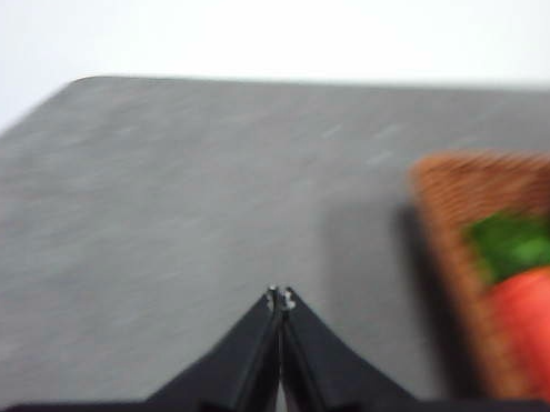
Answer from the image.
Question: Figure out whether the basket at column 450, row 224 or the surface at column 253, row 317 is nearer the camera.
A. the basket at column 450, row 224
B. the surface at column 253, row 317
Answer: B

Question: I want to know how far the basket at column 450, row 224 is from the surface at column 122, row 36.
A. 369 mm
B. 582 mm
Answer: B

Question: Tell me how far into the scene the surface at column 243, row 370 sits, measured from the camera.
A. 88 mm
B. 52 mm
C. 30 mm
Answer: A

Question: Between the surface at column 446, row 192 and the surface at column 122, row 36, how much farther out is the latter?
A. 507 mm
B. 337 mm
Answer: B

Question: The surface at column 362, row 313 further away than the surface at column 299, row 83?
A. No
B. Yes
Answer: A

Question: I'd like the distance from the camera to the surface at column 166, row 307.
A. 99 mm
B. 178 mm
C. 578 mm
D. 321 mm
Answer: D

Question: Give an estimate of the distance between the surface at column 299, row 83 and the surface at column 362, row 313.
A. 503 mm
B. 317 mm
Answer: A

